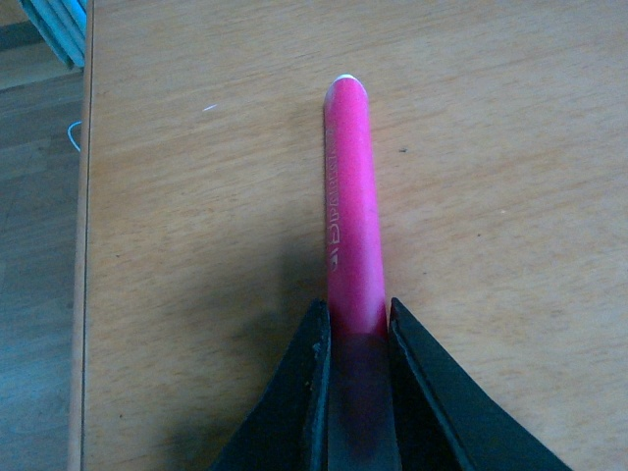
(1) Distance of the point at x=321, y=261 from the lens?
(A) 12.2 centimeters (B) 21.8 centimeters
Solution: (A) 12.2 centimeters
(2) Find the distance between the pink marker near x=350, y=195 and the camera.
(A) 24.5 centimeters (B) 11.5 centimeters
Solution: (B) 11.5 centimeters
(3) How far away from the viewer does the point at x=130, y=153 sit?
(A) 7.1 centimeters (B) 1.6 centimeters (C) 15.0 centimeters (D) 3.4 centimeters
Solution: (C) 15.0 centimeters
(4) Distance of the point at x=92, y=453 from the lens?
(A) 4.8 centimeters (B) 2.3 centimeters (C) 9.8 centimeters
Solution: (C) 9.8 centimeters
